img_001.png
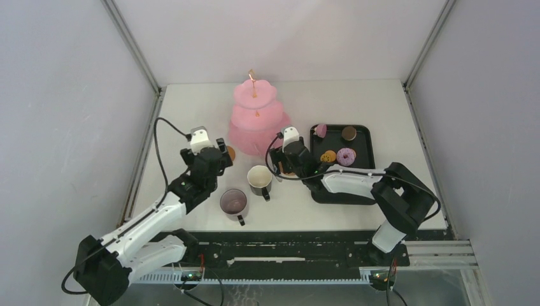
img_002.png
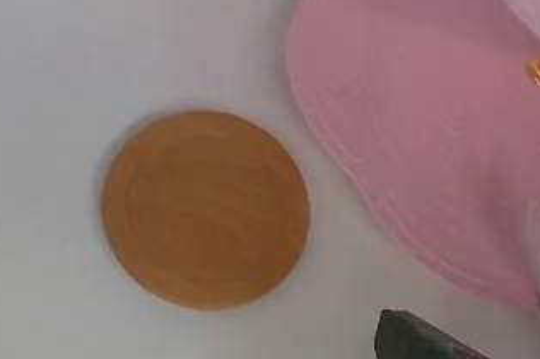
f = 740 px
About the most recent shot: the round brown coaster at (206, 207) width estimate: 9.0cm
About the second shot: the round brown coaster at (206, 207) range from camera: 31.6cm
